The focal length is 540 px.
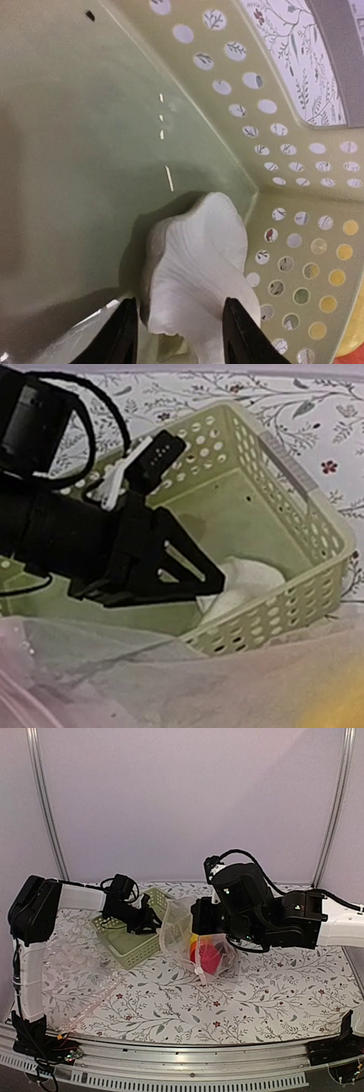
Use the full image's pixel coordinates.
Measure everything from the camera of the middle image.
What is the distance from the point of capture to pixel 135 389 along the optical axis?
0.674m

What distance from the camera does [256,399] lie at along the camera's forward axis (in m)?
0.600

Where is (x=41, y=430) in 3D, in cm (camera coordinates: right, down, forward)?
(-8.7, -7.3, 32.4)

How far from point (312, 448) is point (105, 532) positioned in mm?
265

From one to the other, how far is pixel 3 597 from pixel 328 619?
0.293 metres

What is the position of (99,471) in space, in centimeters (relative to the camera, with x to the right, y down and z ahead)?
(-7.8, -7.1, 50.0)

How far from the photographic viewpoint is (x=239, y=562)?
45.7 centimetres

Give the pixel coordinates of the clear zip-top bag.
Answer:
[87, 707]

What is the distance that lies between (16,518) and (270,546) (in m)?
0.230

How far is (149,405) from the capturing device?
64.3cm

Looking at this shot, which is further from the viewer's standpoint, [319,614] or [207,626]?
[319,614]

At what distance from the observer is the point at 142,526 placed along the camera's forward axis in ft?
1.226

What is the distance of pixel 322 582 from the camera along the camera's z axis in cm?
37.4

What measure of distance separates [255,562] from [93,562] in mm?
152

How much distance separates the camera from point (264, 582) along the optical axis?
1.421 feet

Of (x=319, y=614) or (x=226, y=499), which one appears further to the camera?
(x=226, y=499)

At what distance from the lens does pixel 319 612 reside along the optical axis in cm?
40.3
